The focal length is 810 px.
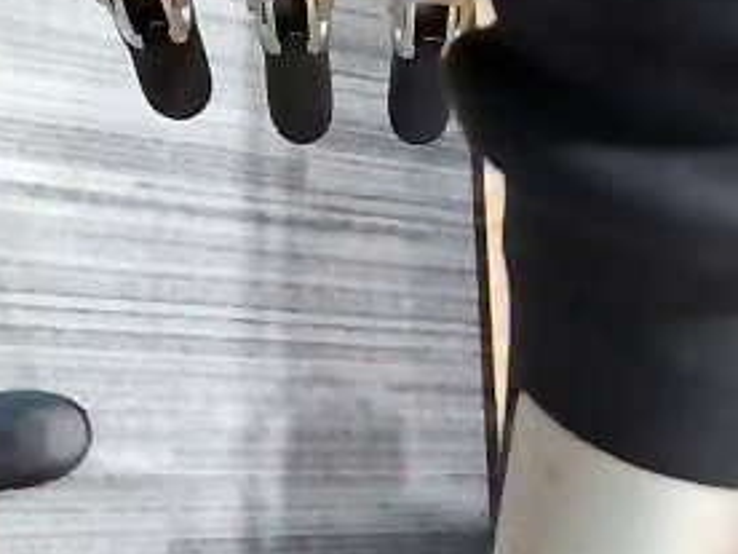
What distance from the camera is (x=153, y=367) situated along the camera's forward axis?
600mm

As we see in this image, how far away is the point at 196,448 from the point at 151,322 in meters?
0.10

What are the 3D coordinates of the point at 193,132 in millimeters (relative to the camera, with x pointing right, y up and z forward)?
(-139, 115, 653)

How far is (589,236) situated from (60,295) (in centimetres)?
57.4

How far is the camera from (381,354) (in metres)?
0.66

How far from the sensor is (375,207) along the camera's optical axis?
0.69 meters

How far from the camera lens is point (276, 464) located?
61.2cm

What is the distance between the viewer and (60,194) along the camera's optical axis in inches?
23.84

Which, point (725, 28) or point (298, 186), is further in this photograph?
point (298, 186)

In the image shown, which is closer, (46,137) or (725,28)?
(725,28)

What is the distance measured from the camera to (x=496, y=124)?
72mm

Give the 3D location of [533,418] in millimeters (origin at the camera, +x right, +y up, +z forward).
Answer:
(16, -14, 76)

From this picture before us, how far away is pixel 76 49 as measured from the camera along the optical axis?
0.64 metres

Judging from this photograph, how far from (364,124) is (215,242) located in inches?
6.69

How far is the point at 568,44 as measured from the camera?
6.3cm

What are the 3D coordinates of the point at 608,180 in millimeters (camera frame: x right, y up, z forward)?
(19, 8, 64)

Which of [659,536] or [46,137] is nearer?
[659,536]

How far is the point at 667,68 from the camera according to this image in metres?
0.06

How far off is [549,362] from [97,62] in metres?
0.63

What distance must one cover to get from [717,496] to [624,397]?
1.2 centimetres

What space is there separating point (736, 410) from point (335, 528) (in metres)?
0.58
